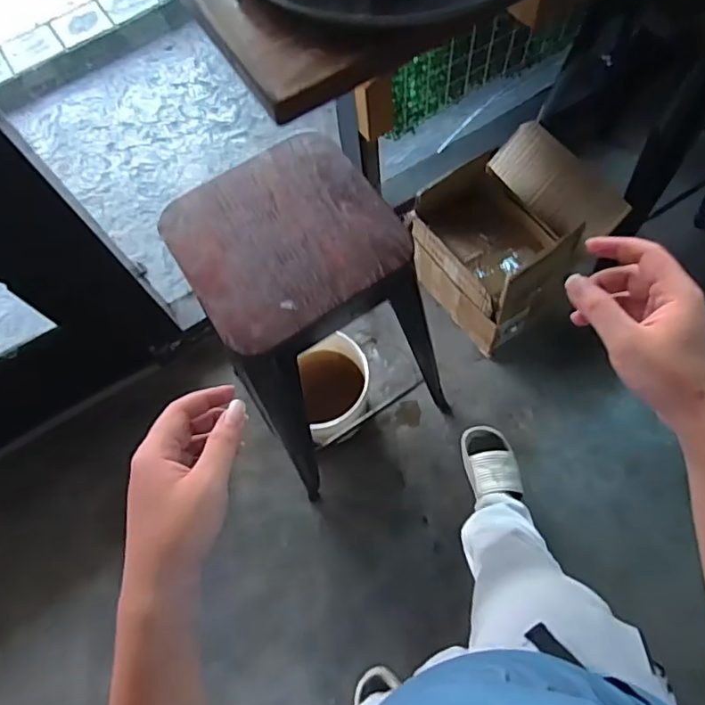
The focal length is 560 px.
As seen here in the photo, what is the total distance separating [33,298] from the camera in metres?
1.179

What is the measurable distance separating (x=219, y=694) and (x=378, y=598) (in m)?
0.409

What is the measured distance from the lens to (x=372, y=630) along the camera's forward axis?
133.7 centimetres

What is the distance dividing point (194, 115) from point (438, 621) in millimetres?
1793

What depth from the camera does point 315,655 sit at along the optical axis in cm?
132.3

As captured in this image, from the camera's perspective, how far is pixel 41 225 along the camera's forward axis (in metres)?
1.050

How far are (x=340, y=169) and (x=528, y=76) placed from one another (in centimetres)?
104.0

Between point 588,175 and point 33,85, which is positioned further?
point 33,85

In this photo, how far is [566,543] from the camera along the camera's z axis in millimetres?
1413

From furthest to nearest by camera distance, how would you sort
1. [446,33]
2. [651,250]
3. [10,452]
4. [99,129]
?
[99,129] > [10,452] > [446,33] > [651,250]

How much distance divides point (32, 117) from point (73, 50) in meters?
0.288

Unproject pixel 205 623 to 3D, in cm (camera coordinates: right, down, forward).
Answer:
(-35.1, 64.6, 138.5)

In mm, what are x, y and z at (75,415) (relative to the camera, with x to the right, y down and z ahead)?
(-772, 173, 1589)

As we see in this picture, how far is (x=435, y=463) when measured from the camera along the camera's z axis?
144.6cm

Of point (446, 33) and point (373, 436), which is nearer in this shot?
point (446, 33)

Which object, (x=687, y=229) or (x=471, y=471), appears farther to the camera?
(x=687, y=229)

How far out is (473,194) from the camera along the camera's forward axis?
1.402 meters

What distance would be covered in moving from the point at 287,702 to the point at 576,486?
33.02 inches

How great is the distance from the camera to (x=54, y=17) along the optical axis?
2.128 m

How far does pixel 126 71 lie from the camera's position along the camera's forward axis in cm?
205.9

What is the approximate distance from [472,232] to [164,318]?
2.715ft

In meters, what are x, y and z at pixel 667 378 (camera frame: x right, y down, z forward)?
(0.200, 0.016, 0.353)

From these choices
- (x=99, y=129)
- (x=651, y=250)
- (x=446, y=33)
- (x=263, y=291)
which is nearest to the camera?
(x=651, y=250)
